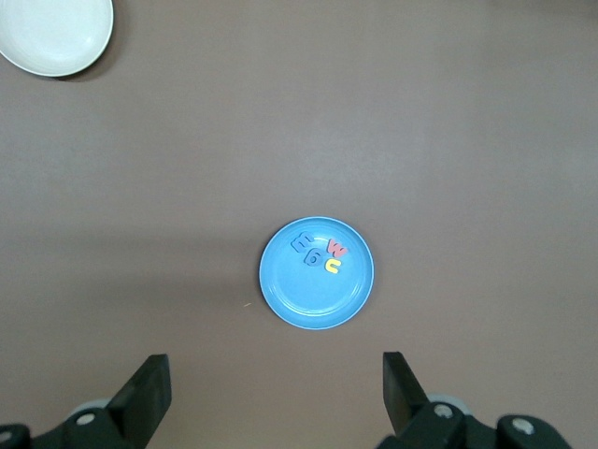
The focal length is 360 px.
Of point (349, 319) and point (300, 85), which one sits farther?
point (349, 319)

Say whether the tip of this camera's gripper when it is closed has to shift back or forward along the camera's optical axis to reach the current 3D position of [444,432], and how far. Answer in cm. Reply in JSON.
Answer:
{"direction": "back", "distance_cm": 6.9}

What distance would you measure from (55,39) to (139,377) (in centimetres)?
67.6

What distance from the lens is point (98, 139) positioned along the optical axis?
606 mm

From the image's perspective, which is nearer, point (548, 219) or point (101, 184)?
point (101, 184)

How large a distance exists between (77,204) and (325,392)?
553 mm

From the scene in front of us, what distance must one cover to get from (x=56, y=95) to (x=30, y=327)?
0.402 meters

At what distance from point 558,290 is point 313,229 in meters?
0.478

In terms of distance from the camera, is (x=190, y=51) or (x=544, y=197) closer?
(x=190, y=51)

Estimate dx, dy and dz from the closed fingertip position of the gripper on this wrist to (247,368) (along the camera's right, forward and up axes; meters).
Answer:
(-0.087, 0.492, -0.199)

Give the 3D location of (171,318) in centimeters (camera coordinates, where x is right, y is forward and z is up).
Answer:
(-23.0, 64.0, -16.4)

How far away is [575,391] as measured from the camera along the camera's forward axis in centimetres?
69.4

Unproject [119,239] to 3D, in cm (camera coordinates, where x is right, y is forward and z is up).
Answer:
(-31.5, 62.2, -2.4)

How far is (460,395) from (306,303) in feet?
1.146

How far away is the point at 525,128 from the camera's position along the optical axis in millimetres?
643

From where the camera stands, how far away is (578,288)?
0.675 m

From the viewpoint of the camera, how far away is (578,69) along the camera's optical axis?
639mm

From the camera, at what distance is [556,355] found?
2.249 feet

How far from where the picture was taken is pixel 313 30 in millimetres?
609

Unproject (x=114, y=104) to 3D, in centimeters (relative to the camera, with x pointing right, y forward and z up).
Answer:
(-31.4, 60.3, 20.4)

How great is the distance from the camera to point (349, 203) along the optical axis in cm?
63.8

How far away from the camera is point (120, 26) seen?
593 mm

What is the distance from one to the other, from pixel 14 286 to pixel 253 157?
18.51 inches

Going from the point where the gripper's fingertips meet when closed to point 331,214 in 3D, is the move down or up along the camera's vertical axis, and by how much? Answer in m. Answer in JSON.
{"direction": "up", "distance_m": 0.080}

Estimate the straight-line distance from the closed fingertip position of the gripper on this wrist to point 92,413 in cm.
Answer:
7.7
